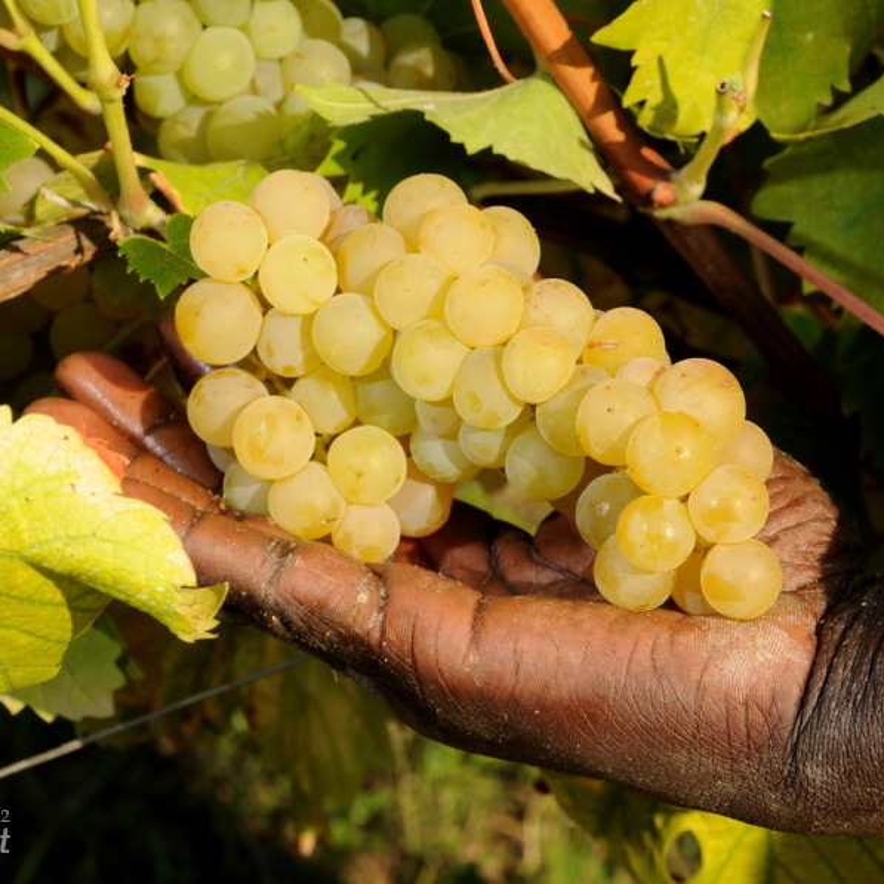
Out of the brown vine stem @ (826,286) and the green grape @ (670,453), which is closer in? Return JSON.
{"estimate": "green grape"}

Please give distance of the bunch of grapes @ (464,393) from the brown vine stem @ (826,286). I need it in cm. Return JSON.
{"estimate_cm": 10.6}

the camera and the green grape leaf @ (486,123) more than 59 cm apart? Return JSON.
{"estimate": false}

